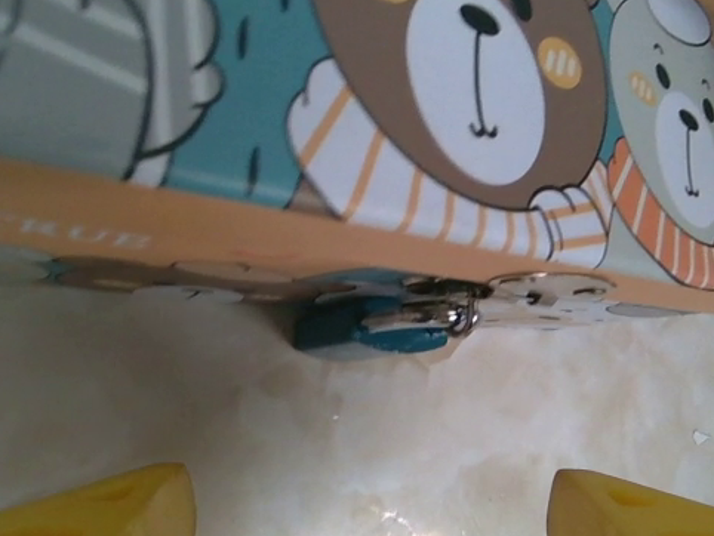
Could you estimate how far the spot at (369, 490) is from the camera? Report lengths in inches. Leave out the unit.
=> 5.3
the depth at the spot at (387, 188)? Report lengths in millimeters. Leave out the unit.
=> 60
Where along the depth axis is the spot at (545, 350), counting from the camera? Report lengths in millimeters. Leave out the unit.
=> 176
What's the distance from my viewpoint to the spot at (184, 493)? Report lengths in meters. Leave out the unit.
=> 0.090
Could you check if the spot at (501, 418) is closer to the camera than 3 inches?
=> nope
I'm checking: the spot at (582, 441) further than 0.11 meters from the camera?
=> yep
